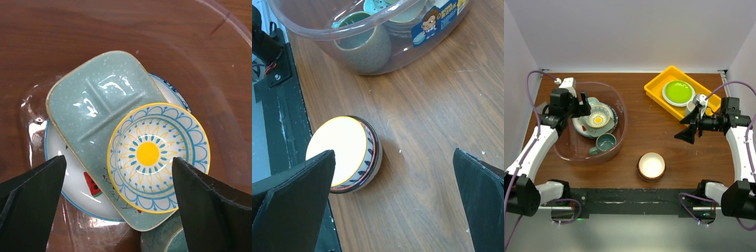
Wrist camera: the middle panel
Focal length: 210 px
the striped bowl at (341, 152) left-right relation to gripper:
left
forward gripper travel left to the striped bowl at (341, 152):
89 mm
